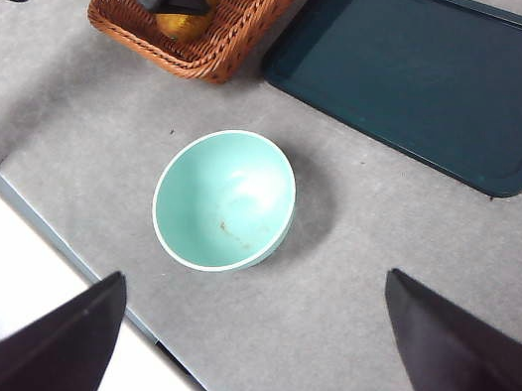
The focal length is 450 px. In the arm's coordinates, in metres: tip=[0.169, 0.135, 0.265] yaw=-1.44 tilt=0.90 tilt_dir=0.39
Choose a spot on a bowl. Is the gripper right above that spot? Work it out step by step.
Bowl: at (224, 194)
Spot straight below the gripper: (358, 369)
Gap right in the image ≈ -0.104 m
Gap up in the image ≈ 0.148 m
Image right, in the arm's axes = (cos(yaw), sin(yaw)) = (cos(-1.44), sin(-1.44)) = (0.130, -0.991)
Image up, in the arm's axes = (-sin(yaw), cos(yaw)) = (0.991, 0.130)
Move = gap right × image right + gap up × image up = -0.104 × (0.130, -0.991) + 0.148 × (0.991, 0.130) = (0.133, 0.122) m
Goal = tip + move = (0.169, 0.135) + (0.133, 0.122) = (0.302, 0.257) m
Distance to move = √(0.133² + 0.122²) = 0.180 m
Lined up (within 0.02 m)? 0.180 ≥ 0.02, so no
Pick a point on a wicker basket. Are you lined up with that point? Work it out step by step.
Wicker basket: at (238, 37)
Spot straight below the gripper: (358, 369)
Gap right in the image ≈ -0.073 m
Gap up in the image ≈ 0.276 m
Image right, in the arm's axes = (cos(yaw), sin(yaw)) = (cos(-1.44), sin(-1.44)) = (0.130, -0.991)
Image up, in the arm's axes = (-sin(yaw), cos(yaw)) = (0.991, 0.130)
Move = gap right × image right + gap up × image up = -0.073 × (0.130, -0.991) + 0.276 × (0.991, 0.130) = (0.264, 0.108) m
Goal = tip + move = (0.169, 0.135) + (0.264, 0.108) = (0.433, 0.243) m
Distance to move = √(0.264² + 0.108²) = 0.285 m
Lined up (within 0.02 m)? 0.285 ≥ 0.02, so no
